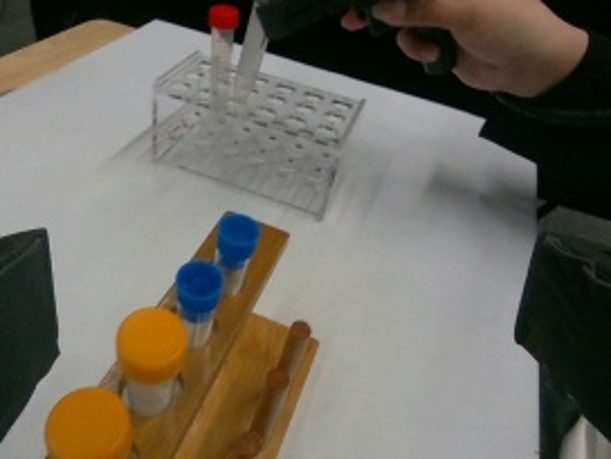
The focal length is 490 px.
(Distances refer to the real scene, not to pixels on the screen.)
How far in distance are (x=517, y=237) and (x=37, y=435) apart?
1.258 feet

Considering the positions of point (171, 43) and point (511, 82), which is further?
point (171, 43)

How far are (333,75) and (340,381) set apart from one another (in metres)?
0.424

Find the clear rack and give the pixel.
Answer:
[259,131]

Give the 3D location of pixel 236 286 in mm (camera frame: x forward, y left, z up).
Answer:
(203, 29, -24)

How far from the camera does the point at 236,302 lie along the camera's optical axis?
0.675 feet

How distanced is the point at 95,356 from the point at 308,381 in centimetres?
12.3

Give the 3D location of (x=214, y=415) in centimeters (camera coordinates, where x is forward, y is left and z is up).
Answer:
(23.9, 4.6, -9.3)

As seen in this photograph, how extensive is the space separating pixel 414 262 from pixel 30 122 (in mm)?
354

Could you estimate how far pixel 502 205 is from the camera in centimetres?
46.3

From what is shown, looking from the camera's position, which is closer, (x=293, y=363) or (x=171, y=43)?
(x=293, y=363)

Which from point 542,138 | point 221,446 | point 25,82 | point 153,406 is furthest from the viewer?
point 25,82

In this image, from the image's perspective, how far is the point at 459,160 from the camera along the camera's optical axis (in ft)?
1.669

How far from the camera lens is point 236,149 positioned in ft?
1.313

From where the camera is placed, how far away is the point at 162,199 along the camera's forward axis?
37.5 cm

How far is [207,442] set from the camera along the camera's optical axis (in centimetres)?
22.8

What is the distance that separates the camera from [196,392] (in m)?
0.171

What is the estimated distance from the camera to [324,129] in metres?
0.372
